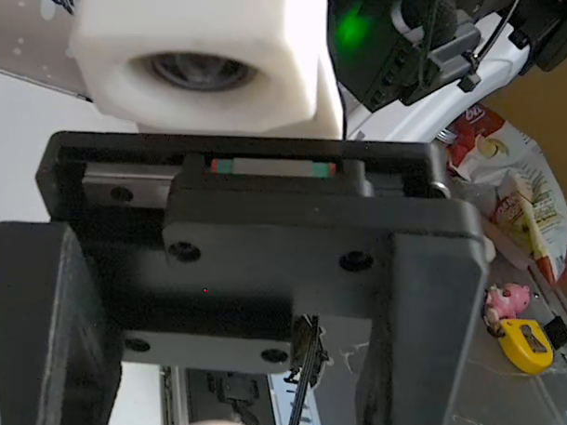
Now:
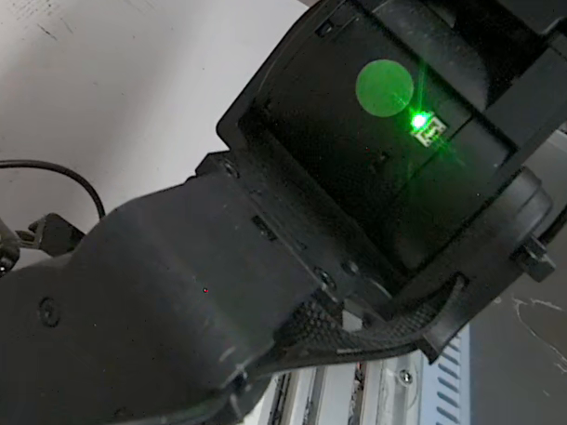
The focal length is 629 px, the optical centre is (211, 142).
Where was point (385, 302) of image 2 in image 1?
moved
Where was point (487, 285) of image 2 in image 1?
moved
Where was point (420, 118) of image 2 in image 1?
moved
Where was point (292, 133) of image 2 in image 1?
moved
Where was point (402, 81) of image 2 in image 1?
moved
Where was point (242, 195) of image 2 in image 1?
moved
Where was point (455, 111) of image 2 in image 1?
moved
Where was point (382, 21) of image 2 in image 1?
moved
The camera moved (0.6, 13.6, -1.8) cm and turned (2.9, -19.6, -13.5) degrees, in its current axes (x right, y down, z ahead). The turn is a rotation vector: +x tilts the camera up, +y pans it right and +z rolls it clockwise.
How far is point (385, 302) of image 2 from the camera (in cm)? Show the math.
Same point in image 1: it moved, so can't triangulate
Depth ~ 17.7 cm
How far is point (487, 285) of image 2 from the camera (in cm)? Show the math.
Same point in image 1: it moved, so can't triangulate
Depth ~ 17.3 cm
